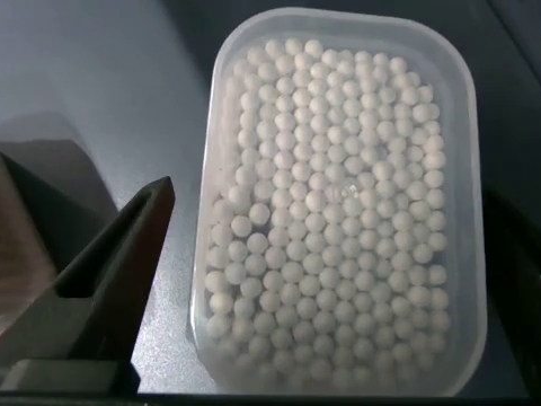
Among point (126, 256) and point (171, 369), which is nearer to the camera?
point (126, 256)

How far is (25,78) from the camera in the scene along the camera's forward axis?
0.177m

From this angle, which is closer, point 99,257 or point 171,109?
point 99,257

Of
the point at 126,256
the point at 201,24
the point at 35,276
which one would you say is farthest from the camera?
the point at 201,24

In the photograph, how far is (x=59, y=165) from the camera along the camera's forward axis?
170 millimetres

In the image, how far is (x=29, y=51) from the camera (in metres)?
0.180

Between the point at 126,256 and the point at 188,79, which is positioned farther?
the point at 188,79

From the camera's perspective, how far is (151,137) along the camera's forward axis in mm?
174

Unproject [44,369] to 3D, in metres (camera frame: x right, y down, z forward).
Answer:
(-0.041, 0.030, 0.069)

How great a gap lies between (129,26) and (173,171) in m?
0.079

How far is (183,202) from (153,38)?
0.277ft

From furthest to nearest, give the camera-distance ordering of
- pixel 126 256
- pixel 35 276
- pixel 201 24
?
pixel 201 24 → pixel 35 276 → pixel 126 256

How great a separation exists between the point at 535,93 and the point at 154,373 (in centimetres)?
21.0

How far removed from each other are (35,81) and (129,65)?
4.3cm

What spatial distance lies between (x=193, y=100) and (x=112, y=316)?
118 mm

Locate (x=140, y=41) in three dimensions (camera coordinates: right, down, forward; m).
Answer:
(-0.063, -0.079, 0.183)

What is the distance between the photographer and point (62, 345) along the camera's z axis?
7.4 centimetres

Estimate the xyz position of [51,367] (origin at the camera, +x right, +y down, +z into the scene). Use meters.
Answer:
(-0.040, 0.030, 0.069)

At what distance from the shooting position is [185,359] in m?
0.150

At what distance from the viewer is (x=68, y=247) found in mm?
163

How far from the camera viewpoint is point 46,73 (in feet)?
0.583

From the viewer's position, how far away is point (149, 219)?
0.107m

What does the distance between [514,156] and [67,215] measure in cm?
20.7
